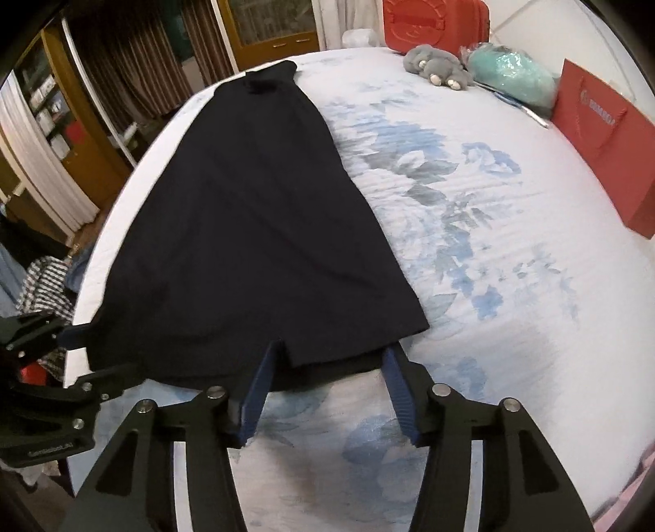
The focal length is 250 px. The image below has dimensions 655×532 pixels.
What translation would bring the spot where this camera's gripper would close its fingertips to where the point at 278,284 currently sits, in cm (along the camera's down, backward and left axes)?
(-3.3, -1.0, 2.7)

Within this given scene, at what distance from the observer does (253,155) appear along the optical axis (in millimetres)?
213

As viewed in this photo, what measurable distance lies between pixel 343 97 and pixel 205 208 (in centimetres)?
26.3

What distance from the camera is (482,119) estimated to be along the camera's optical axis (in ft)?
0.769

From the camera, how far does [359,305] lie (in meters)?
0.125

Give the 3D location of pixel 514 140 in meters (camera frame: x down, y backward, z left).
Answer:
(-0.166, -0.207, -0.228)

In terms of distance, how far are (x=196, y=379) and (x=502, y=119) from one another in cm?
44.0

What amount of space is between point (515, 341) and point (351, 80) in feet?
1.501

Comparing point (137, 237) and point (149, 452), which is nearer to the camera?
point (149, 452)

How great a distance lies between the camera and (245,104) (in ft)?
1.007

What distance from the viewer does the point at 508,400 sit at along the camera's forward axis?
6.3cm

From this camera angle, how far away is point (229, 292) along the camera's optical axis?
142 millimetres

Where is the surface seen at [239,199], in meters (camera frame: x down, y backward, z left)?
(-0.060, -0.182, 0.066)

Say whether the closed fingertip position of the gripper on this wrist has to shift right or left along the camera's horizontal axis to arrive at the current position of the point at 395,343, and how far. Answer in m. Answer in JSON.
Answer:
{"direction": "right", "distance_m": 0.031}

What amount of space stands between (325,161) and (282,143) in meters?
0.058

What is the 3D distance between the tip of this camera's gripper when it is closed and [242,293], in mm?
57

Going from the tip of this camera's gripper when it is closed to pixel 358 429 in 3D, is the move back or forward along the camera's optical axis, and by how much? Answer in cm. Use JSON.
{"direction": "back", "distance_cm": 2.6}

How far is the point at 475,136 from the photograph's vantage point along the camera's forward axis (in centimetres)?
21.2

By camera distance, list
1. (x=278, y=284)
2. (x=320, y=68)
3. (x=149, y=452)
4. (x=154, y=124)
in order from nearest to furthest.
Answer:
(x=149, y=452) < (x=278, y=284) < (x=320, y=68) < (x=154, y=124)

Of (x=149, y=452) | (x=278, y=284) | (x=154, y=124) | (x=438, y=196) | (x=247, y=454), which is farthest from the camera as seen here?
(x=154, y=124)

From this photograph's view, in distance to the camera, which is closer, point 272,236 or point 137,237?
point 272,236

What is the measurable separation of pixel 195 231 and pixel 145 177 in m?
0.224

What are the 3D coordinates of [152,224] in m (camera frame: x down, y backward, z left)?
(-0.049, -0.190, 0.159)

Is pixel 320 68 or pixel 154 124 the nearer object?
pixel 320 68

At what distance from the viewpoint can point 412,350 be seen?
0.389ft

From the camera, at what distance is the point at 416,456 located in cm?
9.1

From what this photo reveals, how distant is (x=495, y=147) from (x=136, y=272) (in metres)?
0.361
